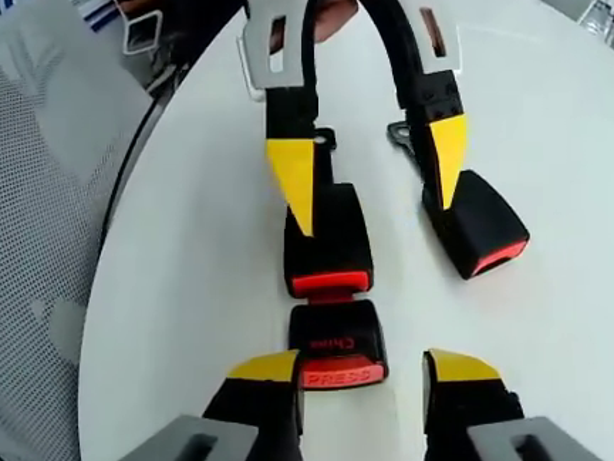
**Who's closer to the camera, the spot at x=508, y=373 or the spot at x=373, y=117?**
Pretty sure it's the spot at x=508, y=373.

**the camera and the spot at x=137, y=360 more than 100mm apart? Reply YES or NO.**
YES

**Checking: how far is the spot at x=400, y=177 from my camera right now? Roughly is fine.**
About 230mm from the camera.

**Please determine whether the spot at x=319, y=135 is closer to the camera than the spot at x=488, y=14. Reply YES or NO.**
YES

